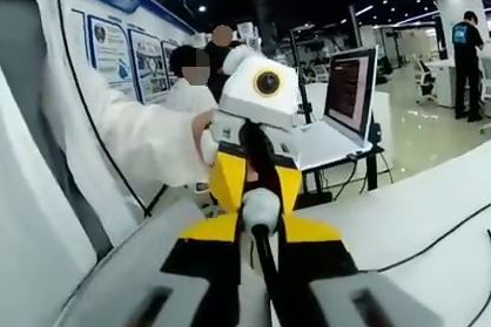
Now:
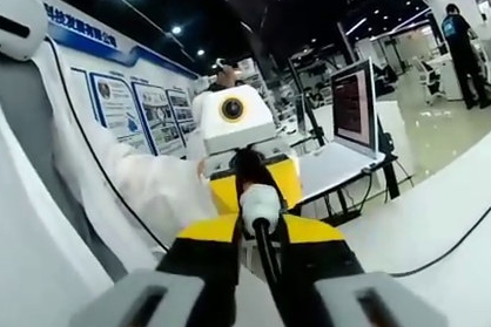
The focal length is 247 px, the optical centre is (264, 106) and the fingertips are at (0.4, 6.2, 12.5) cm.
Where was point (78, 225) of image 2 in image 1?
[58, 174]
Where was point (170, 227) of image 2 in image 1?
[150, 178]
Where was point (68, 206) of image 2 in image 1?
[49, 153]
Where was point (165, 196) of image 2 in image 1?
[151, 146]
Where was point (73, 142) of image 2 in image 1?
[63, 84]
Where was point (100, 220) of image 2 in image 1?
[80, 169]
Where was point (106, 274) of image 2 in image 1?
[82, 231]
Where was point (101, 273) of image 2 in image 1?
[78, 230]
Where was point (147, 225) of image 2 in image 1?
[124, 174]
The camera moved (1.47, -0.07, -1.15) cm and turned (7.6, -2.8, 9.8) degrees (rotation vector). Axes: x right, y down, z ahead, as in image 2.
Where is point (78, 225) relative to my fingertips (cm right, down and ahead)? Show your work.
Match in image 1: (58, 174)
Lens distortion: too large to triangulate
Estimated depth ≈ 18.5 cm
Right of the camera ≈ -20.0 cm
Down from the camera ≈ 12.9 cm
Offset = (right, down, depth) − fingertips = (-20.0, 12.9, 18.5) − (0.4, 6.2, 12.5) = (-20.4, 6.7, 6.0) cm
Would closing now pinch that exact spot? no
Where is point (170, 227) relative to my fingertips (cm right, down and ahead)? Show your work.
Match in image 1: (150, 178)
Lens distortion: too large to triangulate
Estimated depth ≈ 29.9 cm
Right of the camera ≈ -13.2 cm
Down from the camera ≈ 17.2 cm
Offset = (right, down, depth) − fingertips = (-13.2, 17.2, 29.9) − (0.4, 6.2, 12.5) = (-13.6, 11.0, 17.4) cm
Would closing now pinch that exact spot? no
